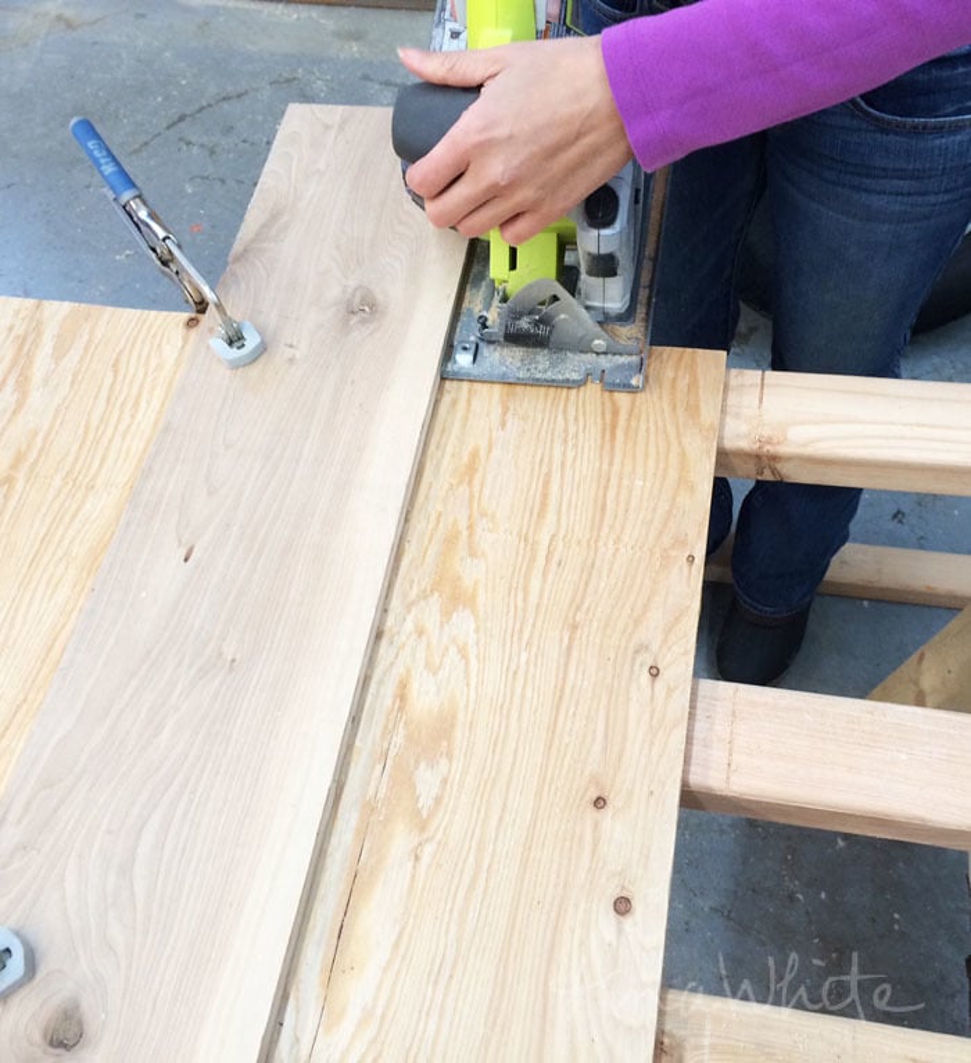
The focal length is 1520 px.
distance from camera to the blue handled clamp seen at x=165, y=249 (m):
1.03
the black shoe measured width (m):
0.10
